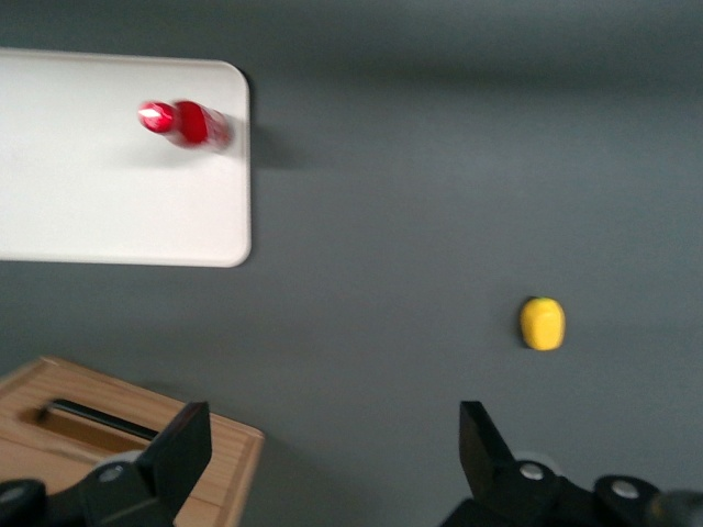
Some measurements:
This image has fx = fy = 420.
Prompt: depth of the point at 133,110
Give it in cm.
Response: 54.5 centimeters

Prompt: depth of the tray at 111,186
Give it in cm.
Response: 56.3 centimeters

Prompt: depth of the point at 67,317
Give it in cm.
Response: 60.0 centimeters

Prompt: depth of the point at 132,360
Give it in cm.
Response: 61.6 centimeters

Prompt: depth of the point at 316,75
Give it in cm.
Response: 54.4 centimeters

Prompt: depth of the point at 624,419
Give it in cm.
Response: 67.0 centimeters

